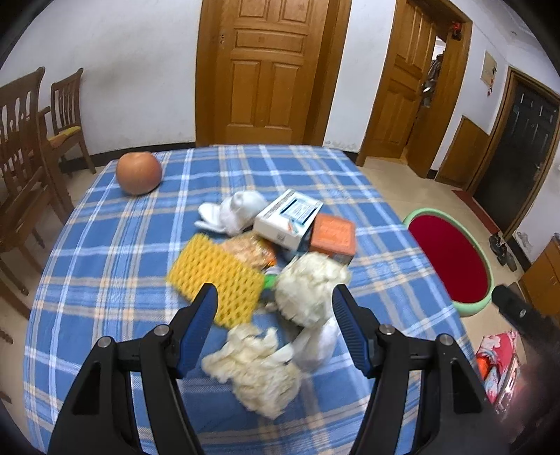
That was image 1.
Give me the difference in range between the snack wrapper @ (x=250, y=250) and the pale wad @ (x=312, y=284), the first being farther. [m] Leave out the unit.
0.078

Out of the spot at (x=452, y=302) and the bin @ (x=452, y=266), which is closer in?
spot at (x=452, y=302)

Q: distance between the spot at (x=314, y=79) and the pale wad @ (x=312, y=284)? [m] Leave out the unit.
1.773

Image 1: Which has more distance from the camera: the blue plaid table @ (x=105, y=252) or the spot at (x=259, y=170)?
spot at (x=259, y=170)

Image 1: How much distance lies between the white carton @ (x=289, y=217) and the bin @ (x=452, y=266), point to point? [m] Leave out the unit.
0.466

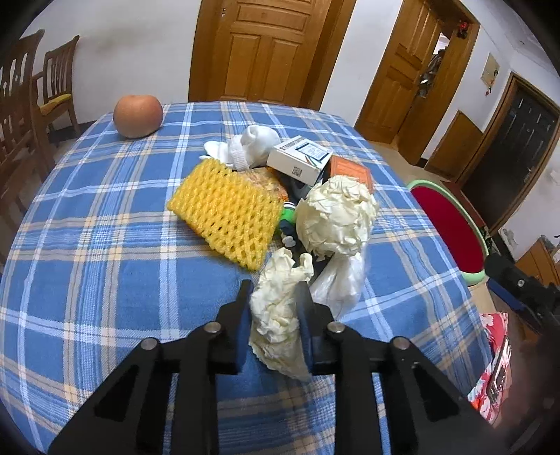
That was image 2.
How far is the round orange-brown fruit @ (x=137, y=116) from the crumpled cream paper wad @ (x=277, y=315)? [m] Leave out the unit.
0.289

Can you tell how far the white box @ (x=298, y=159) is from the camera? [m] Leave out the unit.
0.181

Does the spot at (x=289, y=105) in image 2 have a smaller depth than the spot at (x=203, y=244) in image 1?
no

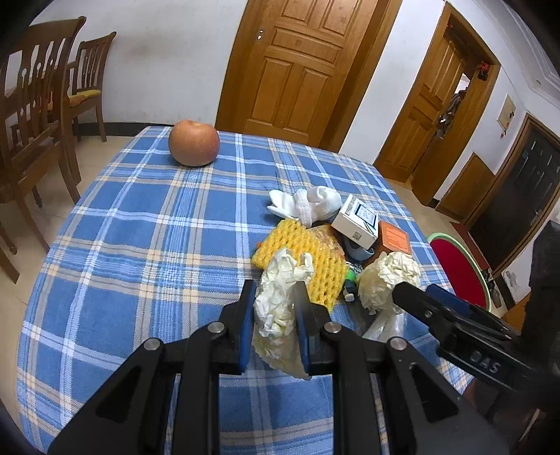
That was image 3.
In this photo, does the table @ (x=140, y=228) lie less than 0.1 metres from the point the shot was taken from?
no

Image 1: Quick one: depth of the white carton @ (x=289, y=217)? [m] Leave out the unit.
0.218

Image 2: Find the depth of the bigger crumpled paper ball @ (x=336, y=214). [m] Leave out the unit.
0.121

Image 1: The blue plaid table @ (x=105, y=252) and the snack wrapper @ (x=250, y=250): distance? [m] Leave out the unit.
0.186

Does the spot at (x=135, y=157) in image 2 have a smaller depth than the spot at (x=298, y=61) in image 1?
yes

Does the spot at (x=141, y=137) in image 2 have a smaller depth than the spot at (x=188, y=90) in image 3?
yes

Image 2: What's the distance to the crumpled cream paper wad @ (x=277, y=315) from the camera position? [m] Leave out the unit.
0.104

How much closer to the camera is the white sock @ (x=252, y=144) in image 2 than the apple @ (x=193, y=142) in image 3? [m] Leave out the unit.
0.057

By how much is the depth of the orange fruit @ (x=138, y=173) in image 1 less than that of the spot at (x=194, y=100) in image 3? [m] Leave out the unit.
0.981

